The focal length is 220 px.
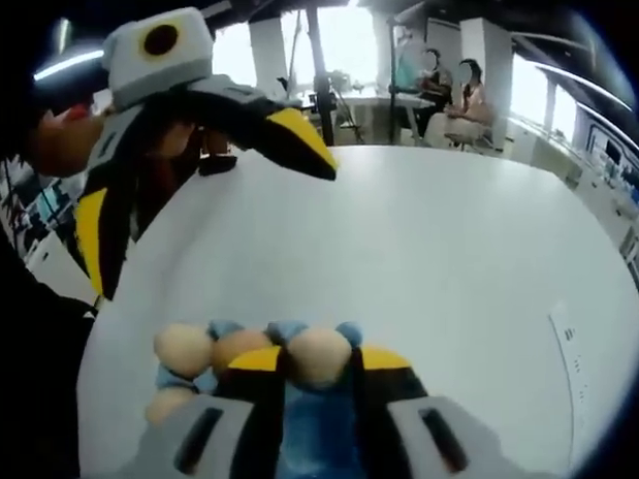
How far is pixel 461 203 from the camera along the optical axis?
0.895ft

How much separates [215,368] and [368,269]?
0.153 m

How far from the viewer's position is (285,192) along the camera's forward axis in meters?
0.326

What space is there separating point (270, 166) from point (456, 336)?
42.1cm

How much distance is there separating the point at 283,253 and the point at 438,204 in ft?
0.723

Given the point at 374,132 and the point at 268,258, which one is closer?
the point at 268,258

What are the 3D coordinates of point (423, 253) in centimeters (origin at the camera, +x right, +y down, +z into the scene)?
(10.9, 1.4, 20.8)

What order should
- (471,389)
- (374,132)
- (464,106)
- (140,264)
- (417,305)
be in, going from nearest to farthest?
1. (471,389)
2. (417,305)
3. (140,264)
4. (464,106)
5. (374,132)

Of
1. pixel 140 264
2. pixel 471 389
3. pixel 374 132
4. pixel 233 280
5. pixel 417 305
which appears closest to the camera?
pixel 471 389

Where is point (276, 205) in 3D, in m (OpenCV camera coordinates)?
(-0.061, -0.047, 0.300)

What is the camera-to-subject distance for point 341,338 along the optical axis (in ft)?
0.363

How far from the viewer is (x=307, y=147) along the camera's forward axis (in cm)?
10.3

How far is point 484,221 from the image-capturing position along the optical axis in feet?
0.785

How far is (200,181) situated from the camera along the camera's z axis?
1.385ft

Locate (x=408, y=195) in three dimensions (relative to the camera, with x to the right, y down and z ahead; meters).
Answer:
(0.129, -0.065, 0.294)

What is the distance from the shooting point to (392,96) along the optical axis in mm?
1324

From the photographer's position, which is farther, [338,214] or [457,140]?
[457,140]

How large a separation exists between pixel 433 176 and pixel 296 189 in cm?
24.1

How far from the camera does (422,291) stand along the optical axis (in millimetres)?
174

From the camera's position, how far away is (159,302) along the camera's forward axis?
185 millimetres

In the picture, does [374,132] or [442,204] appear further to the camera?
[374,132]

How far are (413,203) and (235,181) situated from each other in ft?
1.039

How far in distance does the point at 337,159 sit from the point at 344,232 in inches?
9.02
